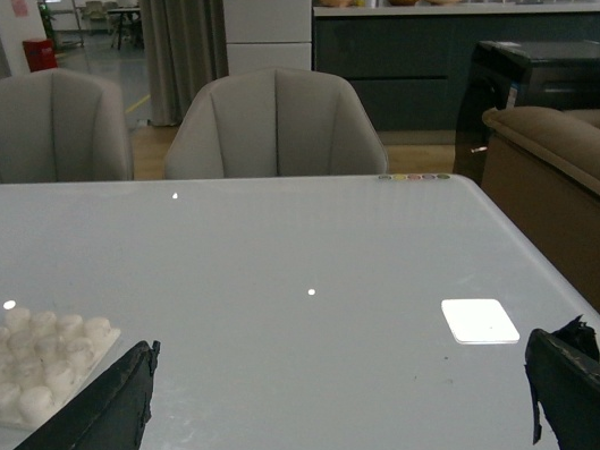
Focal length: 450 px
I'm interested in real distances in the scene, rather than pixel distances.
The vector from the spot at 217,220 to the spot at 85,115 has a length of 52.3 centimeters.
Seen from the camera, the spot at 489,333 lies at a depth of 49.2 centimeters.
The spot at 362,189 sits 84.3 centimeters from the camera.
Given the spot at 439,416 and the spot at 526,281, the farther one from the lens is the spot at 526,281.
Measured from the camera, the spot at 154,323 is 50.4 centimeters away.
